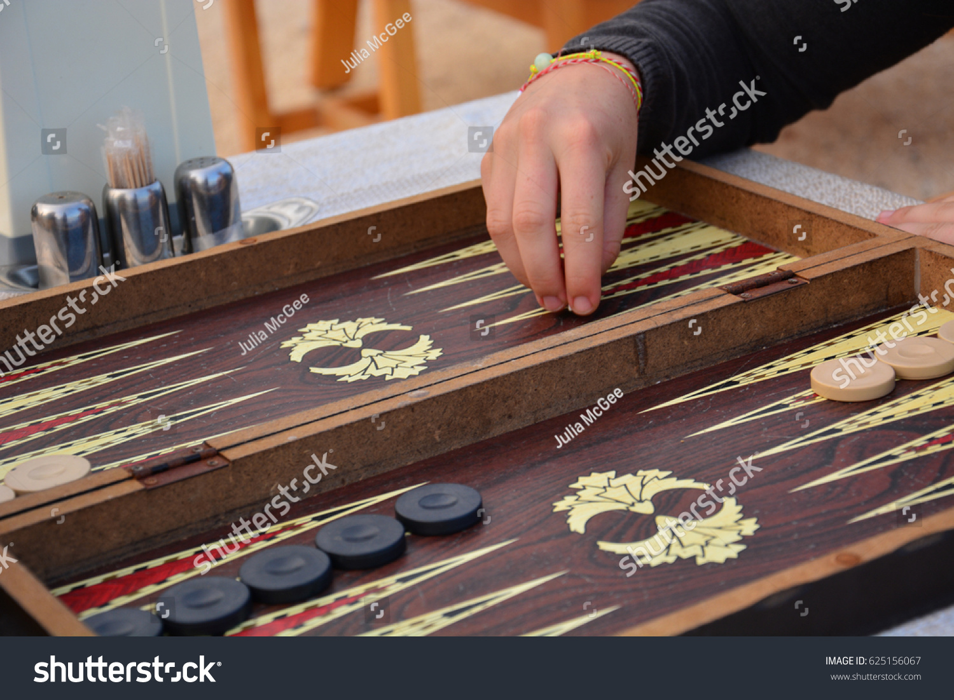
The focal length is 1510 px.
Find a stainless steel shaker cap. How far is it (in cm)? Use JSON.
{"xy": [66, 238], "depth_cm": 91.6}
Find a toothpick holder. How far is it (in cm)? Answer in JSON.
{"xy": [138, 224], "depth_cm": 93.3}
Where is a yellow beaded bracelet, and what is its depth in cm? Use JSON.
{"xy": [585, 57], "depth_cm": 99.3}
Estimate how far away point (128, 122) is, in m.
0.942
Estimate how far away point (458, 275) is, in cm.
94.8
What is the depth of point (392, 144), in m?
1.196
